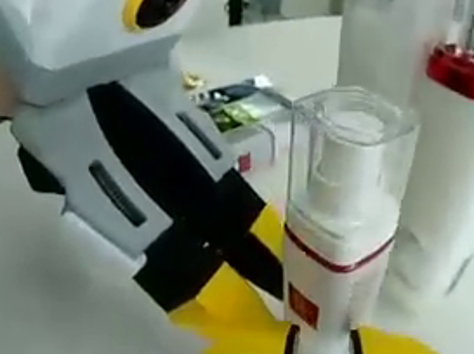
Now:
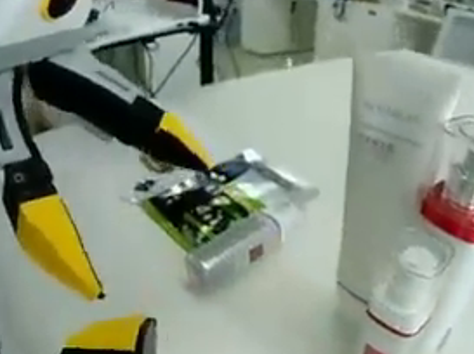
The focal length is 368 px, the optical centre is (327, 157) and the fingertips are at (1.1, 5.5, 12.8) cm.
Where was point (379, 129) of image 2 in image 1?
out of view
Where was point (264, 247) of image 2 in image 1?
[253, 156]
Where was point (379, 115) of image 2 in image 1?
out of view
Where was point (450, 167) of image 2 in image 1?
[463, 9]
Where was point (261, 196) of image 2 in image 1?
[263, 116]
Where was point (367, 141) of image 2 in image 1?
out of view
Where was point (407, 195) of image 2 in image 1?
[410, 54]
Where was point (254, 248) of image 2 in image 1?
[244, 156]
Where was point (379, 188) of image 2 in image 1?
[376, 49]
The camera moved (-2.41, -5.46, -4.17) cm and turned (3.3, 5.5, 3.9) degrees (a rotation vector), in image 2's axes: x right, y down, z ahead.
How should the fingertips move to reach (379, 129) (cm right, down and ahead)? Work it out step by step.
Match in image 1: out of view, so can't triangulate
Depth by eye ≈ 18.8 cm
Right of the camera = (x − centre x) × depth / focal length = (379 − 327) × 18.8 / 368 = 2.7 cm
Down from the camera = (y − centre y) × depth / focal length = (129 − 157) × 18.8 / 368 = -1.4 cm
Offset = (right, down, depth) − fingertips = (2.7, -1.4, 18.8) − (1.1, 5.5, 12.8) = (1.6, -6.9, 6.0) cm
Between the fingers? no
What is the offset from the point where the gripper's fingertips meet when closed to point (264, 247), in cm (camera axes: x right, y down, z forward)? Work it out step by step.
Match in image 1: (253, 156)
Lens distortion: small
With the camera's turn undone = (253, 156) rotated by (-3.3, -5.5, -3.9) degrees = (216, 184)
Shift in y = 184 − 247 = -63 px
Pixels from centre = 184 − 157 = 27 px
Depth = (focal length × move down − pixels from centre × move ahead) / shift = (368 × (-5.46) − 27 × (-4.17)) / (-63) = (-2009.28 − (-112.59)) / (-63) = -1896.69 / (-63) = 30.1 cm
Right of the camera ≈ -5.3 cm
Down from the camera ≈ 7.6 cm
Offset = (right, down, depth) − fingertips = (-5.3, 7.6, 30.1) − (1.1, 5.5, 12.8) = (-6.4, 2.1, 17.3) cm
Between the fingers? no
